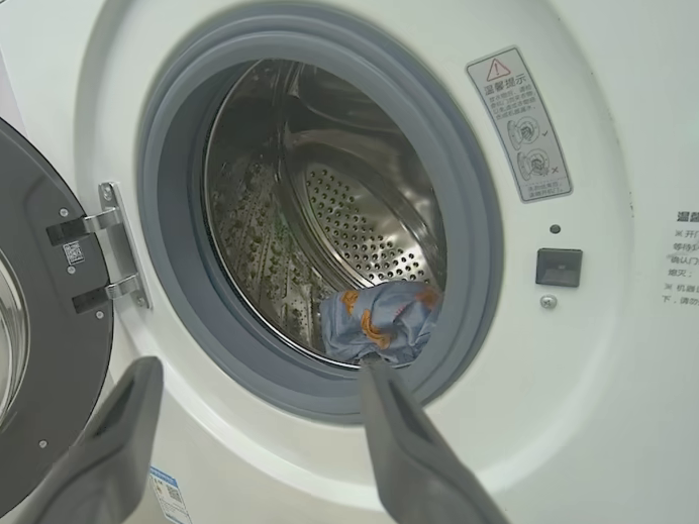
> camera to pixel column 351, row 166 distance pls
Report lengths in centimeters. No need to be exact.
76cm.
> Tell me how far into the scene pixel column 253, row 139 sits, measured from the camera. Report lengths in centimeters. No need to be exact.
73cm.
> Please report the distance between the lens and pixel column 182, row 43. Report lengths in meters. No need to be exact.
0.38m.
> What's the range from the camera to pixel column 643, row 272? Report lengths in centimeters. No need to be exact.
27cm.
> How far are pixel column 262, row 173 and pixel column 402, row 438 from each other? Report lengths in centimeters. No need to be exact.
72cm.
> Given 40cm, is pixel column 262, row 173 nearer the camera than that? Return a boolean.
False
